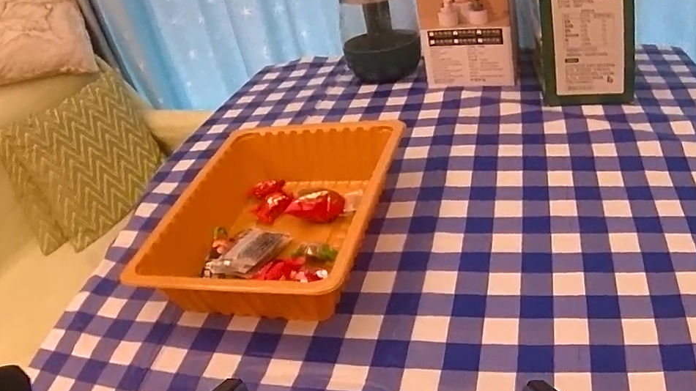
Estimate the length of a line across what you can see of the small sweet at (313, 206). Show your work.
Actual size: about 5.8 cm
Edges: (288, 206), (344, 206)
Apparent size = 344 - 288 = 56 px
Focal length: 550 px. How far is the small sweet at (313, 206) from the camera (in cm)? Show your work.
Depth = focal length * actual size / apparent size = 550 * 5.8 / 56 = 57.0 cm
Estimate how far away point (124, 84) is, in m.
1.37
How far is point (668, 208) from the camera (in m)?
0.50
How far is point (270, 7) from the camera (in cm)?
119.3
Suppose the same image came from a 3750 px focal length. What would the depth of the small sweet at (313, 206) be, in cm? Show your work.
Depth = focal length * actual size / apparent size = 3750 * 5.8 / 56 = 388.4 cm
